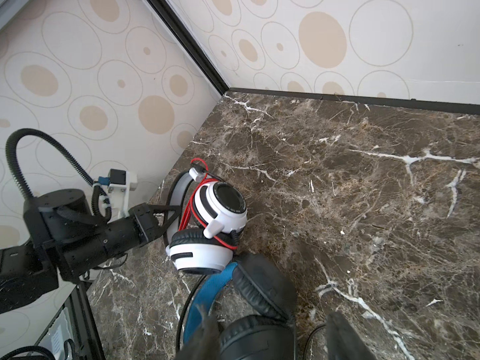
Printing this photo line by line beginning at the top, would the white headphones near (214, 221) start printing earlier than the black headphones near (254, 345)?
yes

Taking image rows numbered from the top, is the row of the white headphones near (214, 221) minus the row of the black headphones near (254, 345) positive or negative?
negative

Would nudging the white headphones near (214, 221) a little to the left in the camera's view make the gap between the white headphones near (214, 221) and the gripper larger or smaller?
larger

